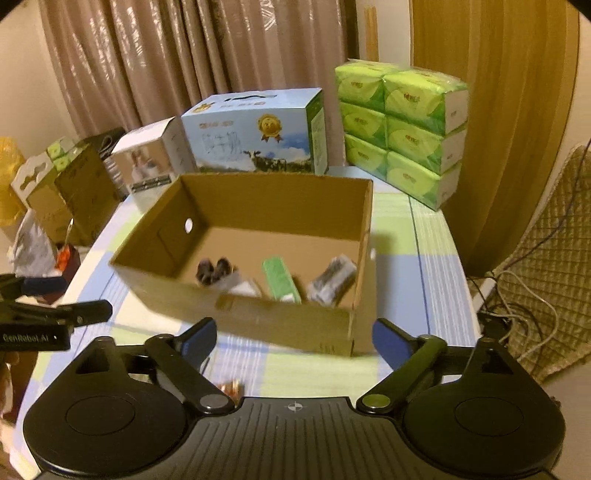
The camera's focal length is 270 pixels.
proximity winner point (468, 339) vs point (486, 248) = Point (468, 339)
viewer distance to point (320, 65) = 1.128 meters
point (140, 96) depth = 1.179 meters
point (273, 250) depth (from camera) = 0.481 meters
